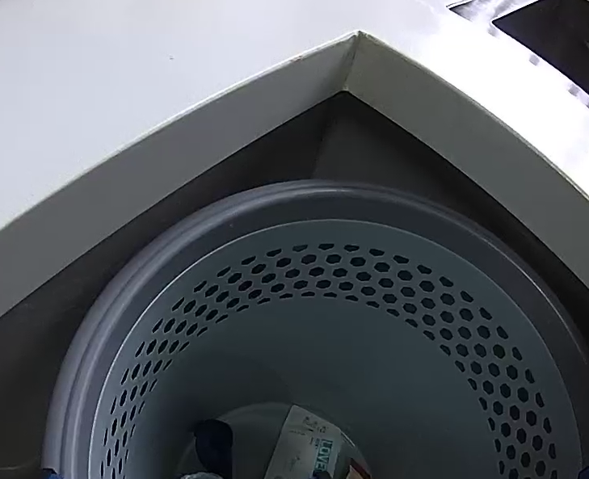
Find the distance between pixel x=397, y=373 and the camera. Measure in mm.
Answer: 340 mm.
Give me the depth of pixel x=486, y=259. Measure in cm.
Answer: 25.0 cm.
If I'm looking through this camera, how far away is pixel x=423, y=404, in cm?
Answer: 33.4 cm.
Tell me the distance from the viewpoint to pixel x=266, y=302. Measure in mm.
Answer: 293 mm.
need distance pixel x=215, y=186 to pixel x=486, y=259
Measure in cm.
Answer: 14.4 cm.
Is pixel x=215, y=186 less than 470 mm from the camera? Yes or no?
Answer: Yes.
